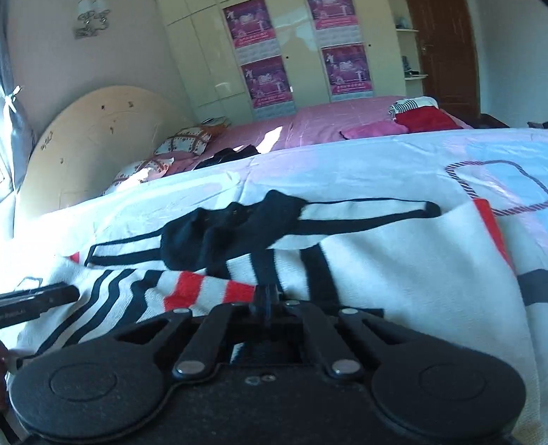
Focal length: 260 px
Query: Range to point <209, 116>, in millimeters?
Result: 2504
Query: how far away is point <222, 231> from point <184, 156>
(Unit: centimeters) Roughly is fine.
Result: 148
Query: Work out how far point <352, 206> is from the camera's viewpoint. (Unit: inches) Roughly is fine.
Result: 9
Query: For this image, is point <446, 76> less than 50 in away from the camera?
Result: no
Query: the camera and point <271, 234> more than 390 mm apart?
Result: no
